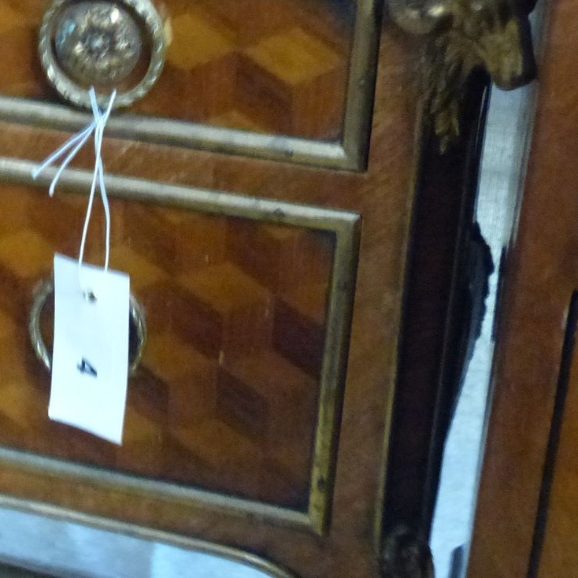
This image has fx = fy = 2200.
Operator: How much is the width of the white paper auction tag? Answer in a sentence.
Robot: Edge to edge, the white paper auction tag spans 1.3 inches.
Operator: Please work out how wide the white string tie is. Answer in a sentence.
Robot: Side to side, the width of the white string tie is about 1.2 inches.
Operator: Report the depth value at the white paper auction tag. Answer in a sentence.
Robot: Looking through the camera, the white paper auction tag is about 38.0 inches away.
